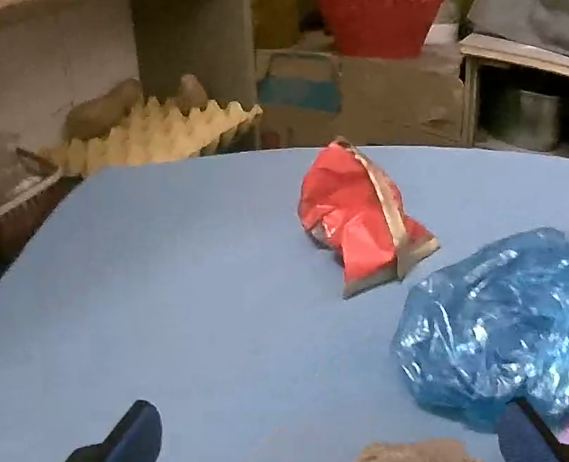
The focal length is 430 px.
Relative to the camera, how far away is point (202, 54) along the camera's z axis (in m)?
0.719

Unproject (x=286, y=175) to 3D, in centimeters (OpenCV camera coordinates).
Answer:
(0.1, -4.8, 36.9)

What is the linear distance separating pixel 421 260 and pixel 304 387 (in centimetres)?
11.9

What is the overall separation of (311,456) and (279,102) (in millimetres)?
651

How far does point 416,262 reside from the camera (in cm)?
26.0

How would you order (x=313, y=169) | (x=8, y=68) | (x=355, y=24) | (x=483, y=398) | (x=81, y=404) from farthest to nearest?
(x=355, y=24) > (x=8, y=68) > (x=313, y=169) > (x=81, y=404) > (x=483, y=398)

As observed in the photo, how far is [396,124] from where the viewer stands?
2.107ft

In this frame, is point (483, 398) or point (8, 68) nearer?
point (483, 398)

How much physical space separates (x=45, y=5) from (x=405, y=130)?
0.552 m

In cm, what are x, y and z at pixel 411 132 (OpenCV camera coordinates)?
(19.3, -15.6, 63.4)

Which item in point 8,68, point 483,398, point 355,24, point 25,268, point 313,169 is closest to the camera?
point 483,398

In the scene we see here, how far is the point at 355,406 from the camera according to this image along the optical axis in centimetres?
18.1

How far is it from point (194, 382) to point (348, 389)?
0.076 metres

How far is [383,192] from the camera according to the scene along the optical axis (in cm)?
23.9

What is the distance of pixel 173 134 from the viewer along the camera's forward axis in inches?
25.31

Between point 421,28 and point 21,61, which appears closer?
point 21,61

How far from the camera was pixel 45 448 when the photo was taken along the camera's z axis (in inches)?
6.70

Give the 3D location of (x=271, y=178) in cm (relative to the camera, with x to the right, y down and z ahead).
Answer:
(-1.1, -4.5, 36.7)

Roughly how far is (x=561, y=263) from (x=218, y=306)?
0.600ft

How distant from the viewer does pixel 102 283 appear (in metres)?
0.275

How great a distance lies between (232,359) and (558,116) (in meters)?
0.801

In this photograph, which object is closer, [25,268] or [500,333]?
[500,333]

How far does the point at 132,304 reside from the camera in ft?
0.834
